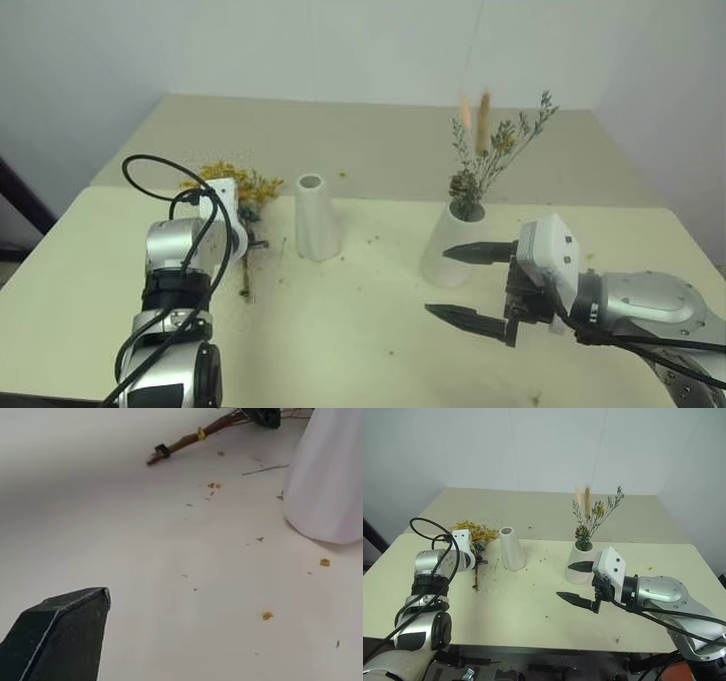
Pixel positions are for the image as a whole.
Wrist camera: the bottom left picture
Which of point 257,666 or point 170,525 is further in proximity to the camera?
point 170,525

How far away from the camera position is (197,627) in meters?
0.279

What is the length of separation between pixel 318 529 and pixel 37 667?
0.285 m

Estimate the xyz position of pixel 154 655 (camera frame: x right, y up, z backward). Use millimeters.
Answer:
(-15, -63, -263)

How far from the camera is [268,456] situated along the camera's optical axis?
404 millimetres

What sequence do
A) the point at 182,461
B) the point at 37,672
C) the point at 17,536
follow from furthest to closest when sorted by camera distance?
the point at 182,461
the point at 17,536
the point at 37,672

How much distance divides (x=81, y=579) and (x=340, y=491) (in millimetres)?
177

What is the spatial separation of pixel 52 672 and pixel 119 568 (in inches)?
9.26

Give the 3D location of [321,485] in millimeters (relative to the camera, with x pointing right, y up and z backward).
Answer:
(94, 40, -306)

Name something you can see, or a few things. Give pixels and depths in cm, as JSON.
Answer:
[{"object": "slim vase", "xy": [360, 428], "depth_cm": 27.3}]

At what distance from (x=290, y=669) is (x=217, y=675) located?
0.142ft

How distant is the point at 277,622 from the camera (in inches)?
11.28

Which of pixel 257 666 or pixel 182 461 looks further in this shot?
pixel 182 461

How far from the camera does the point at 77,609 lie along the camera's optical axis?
0.085m

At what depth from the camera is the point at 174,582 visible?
0.988ft

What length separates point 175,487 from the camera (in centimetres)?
36.6

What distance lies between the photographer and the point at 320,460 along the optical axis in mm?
298

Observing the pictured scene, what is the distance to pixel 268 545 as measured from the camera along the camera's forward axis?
1.090 ft
